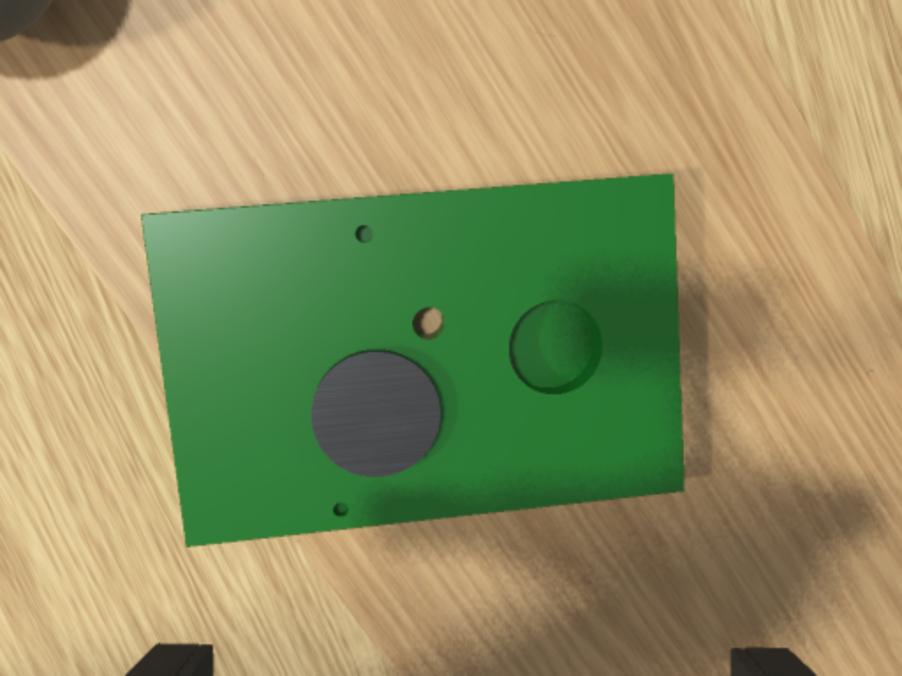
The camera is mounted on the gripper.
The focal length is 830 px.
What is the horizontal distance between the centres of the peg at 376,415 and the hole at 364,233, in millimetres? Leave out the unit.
64
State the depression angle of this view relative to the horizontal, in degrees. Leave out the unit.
80
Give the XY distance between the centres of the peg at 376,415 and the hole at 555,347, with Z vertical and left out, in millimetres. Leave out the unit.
70
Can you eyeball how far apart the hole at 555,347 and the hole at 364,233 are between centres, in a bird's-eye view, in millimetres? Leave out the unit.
81
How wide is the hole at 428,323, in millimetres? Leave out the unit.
12
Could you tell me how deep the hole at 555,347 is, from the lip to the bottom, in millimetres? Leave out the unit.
12
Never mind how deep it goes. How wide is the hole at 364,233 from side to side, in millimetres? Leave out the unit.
6
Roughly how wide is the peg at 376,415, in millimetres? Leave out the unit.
46
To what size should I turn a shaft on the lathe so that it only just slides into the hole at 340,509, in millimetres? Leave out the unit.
6
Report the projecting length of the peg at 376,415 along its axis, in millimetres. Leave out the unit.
6
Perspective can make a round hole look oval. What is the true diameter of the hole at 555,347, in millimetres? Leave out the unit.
35
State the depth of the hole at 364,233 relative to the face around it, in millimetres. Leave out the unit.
6
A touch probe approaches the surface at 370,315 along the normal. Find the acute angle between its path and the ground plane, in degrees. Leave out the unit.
90
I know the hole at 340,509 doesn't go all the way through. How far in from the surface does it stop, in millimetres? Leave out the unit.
5
